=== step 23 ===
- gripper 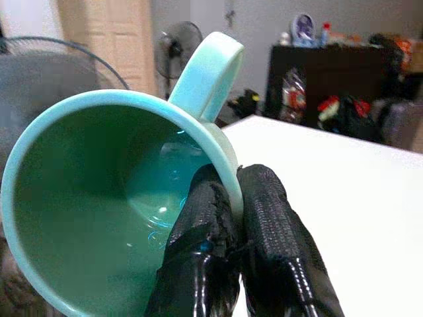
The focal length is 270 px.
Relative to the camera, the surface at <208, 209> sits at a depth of 6 cm.
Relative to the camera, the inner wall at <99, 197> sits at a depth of 13 cm.
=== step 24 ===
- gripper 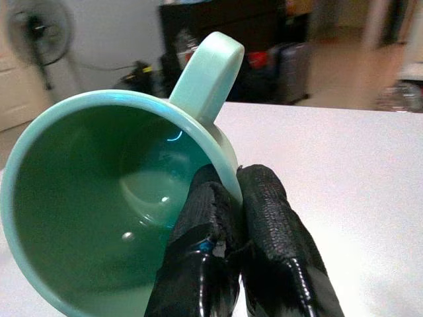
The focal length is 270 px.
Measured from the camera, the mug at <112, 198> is 14 cm away.
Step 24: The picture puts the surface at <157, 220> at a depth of 15 cm.
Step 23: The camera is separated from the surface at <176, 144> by 13 cm.
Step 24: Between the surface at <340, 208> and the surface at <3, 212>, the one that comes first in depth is the surface at <3, 212>.
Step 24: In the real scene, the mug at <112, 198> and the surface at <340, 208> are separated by 25 cm, point to point.
